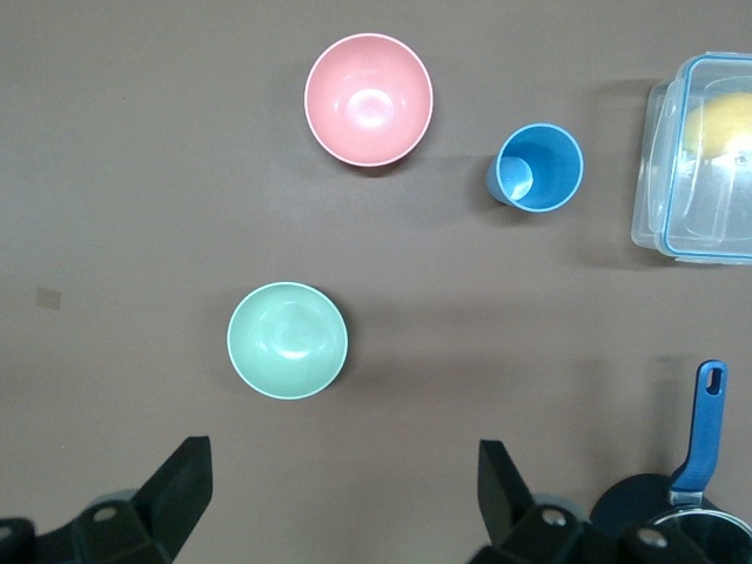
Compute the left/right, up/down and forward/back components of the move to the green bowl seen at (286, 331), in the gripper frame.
Left: 3.9 inches, down: 1.8 inches and forward: 15.6 inches.

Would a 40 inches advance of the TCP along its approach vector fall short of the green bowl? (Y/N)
N.

